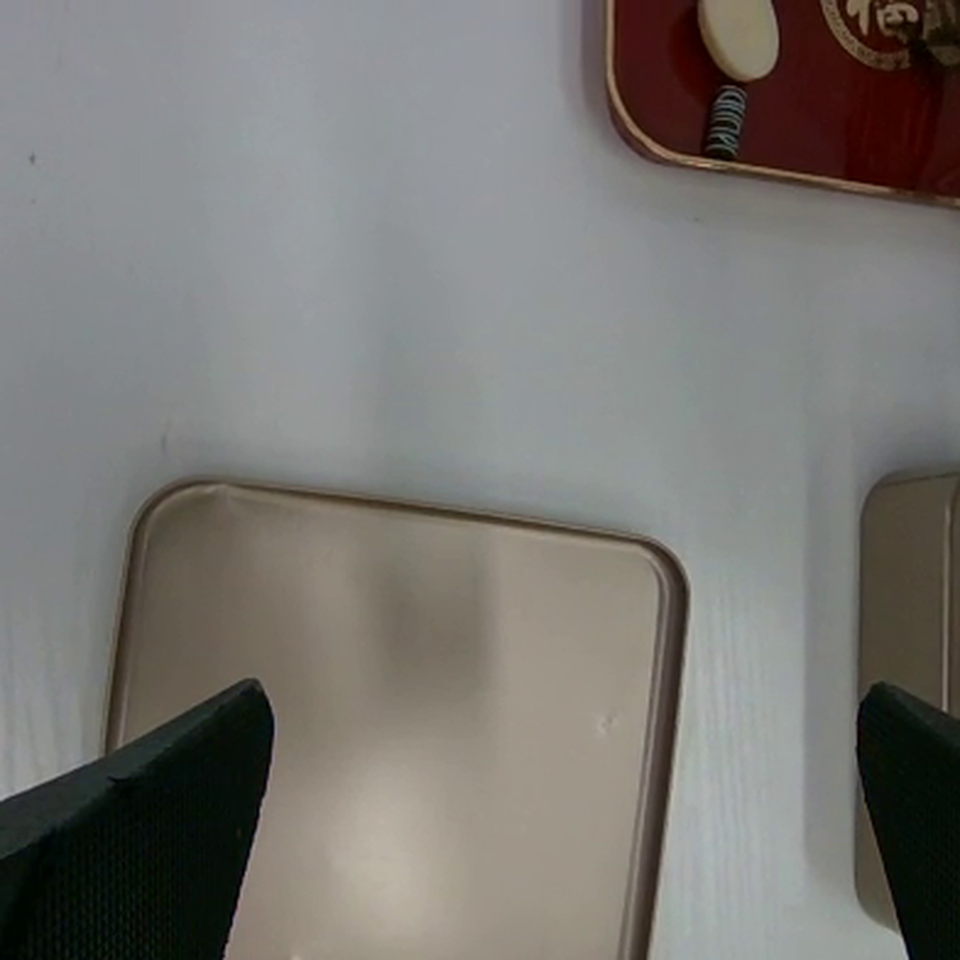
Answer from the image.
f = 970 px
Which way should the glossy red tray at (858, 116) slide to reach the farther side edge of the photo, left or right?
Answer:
Left.
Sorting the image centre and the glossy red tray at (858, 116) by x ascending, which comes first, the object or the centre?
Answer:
The centre.
